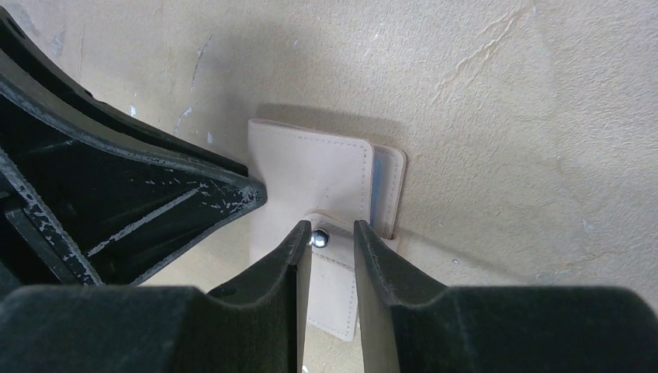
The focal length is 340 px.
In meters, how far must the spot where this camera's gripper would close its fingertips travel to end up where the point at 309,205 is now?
0.019

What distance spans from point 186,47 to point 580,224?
0.208m

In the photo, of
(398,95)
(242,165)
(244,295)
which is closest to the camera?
(244,295)

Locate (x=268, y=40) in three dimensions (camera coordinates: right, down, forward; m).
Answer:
(-0.033, -0.073, 0.163)

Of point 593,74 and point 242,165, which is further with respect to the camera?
point 242,165

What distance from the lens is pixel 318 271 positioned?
0.559 feet

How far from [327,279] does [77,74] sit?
0.782 feet

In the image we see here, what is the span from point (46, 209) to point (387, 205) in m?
0.128

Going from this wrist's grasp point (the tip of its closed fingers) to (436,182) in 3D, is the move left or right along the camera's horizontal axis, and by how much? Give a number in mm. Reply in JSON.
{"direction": "right", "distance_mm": 46}

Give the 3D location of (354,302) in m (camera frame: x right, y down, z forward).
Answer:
(0.009, 0.054, 0.166)

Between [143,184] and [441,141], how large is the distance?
4.79 inches

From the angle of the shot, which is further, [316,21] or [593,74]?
[316,21]

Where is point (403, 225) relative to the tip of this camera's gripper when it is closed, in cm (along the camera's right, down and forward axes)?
(3.4, 0.1, 1.1)

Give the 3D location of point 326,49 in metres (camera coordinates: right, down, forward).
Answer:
(-0.004, -0.064, 0.151)

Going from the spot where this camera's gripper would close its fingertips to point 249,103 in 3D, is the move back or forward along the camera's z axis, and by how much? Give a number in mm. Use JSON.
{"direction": "forward", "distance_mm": 30}

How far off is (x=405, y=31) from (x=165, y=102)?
0.155 m

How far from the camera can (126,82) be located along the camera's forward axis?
221 mm

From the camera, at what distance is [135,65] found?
21.2cm

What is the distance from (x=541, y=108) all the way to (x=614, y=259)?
0.063 meters

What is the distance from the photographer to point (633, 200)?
0.116 metres

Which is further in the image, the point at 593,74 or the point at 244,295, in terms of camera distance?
the point at 593,74

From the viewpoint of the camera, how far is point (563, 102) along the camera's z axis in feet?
0.383

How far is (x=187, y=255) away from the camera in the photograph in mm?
252

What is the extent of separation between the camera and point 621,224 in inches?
4.73

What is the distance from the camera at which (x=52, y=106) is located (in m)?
0.101

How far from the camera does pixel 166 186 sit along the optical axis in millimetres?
138

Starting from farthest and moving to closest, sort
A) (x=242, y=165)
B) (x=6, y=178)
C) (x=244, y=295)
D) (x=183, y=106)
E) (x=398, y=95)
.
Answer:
(x=183, y=106) → (x=242, y=165) → (x=398, y=95) → (x=6, y=178) → (x=244, y=295)
